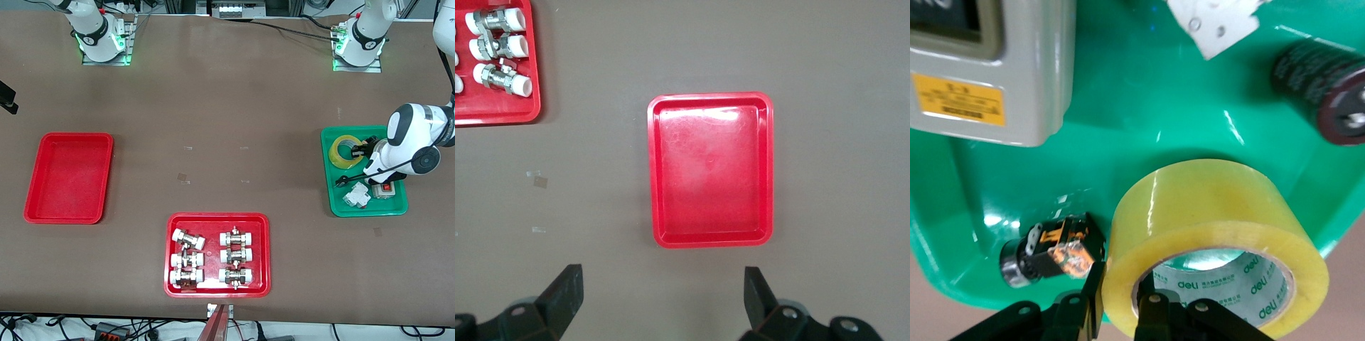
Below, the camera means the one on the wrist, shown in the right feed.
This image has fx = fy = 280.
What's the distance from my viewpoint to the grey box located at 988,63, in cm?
Roughly 9 cm.

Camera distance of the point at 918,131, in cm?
Roughly 15 cm.

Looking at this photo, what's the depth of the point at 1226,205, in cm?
Roughly 12 cm.

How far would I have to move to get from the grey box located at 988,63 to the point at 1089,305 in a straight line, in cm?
Roughly 10 cm.

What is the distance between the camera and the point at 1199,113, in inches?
Roughly 6 in.

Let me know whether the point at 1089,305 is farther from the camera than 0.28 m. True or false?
False.

